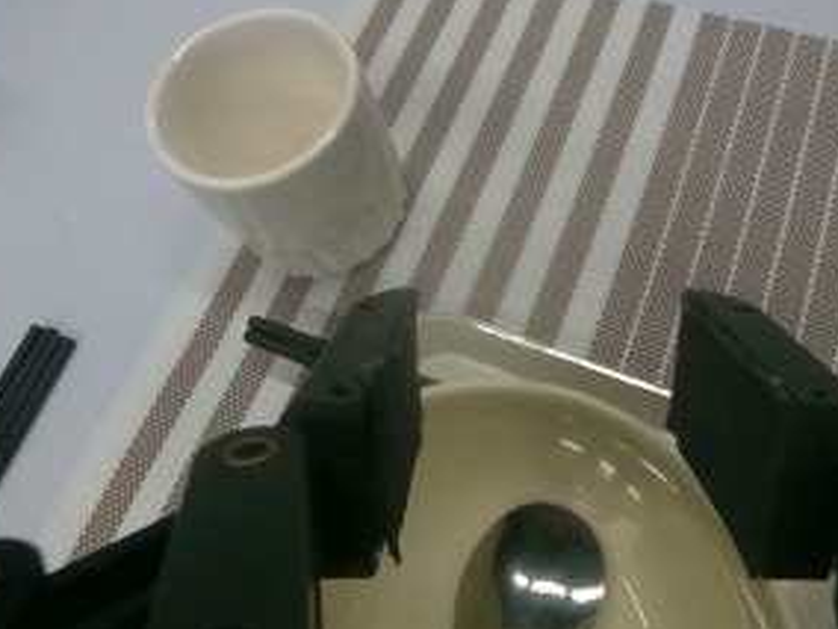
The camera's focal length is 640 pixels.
Question: I need the width of the white cup seen at x=267, y=122. [mm]
Answer: 59

Question: How far from the striped placemat seen at x=656, y=149 is the white cup seen at x=267, y=122, in mm?
Answer: 140

Question: Looking at this picture, how long is the white cup seen at x=267, y=122, in mm?
Answer: 87

Question: Tell me the distance from the camera to the striped placemat seen at x=656, y=149. [mm]
Answer: 240

